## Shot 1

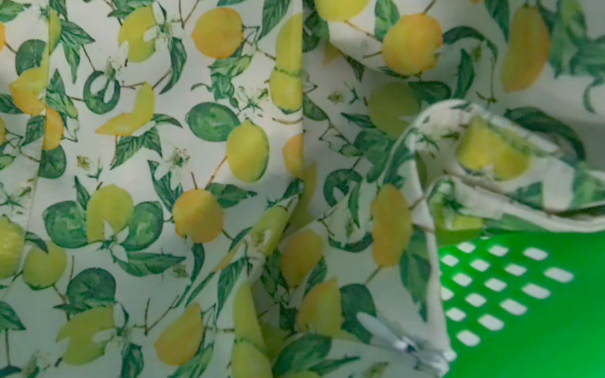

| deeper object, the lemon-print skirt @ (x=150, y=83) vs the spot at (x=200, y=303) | the lemon-print skirt @ (x=150, y=83) |
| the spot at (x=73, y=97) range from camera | 18.1 centimeters |
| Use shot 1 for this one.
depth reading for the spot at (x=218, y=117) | 18.3 centimeters |
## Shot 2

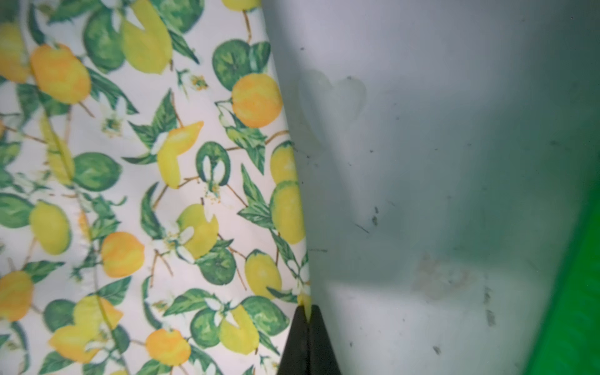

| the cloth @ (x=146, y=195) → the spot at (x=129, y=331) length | 7.2 centimeters |
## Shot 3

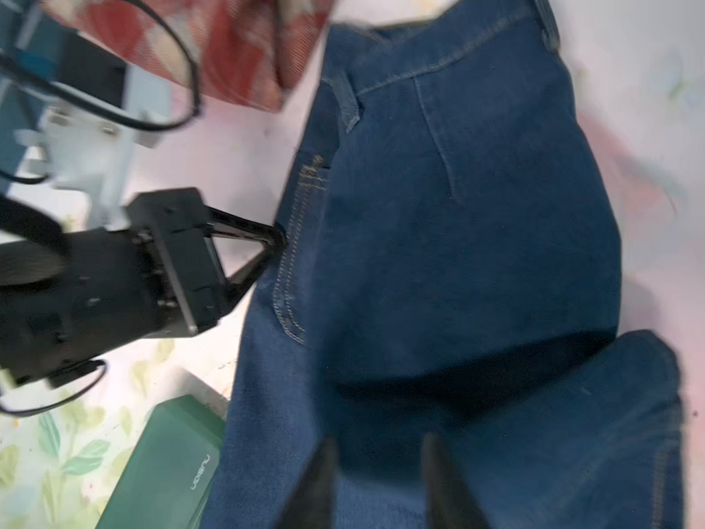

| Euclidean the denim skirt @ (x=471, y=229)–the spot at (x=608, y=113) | 13.4 centimeters |
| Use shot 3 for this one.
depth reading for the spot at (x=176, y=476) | 23.3 centimeters |
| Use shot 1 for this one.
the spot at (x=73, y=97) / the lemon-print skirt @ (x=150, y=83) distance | 3.8 centimeters |
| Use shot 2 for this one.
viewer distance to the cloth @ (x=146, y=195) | 10.3 centimeters |
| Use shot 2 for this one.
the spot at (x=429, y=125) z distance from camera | 10.4 centimeters |
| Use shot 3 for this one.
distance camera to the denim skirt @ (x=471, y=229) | 19.4 centimeters |
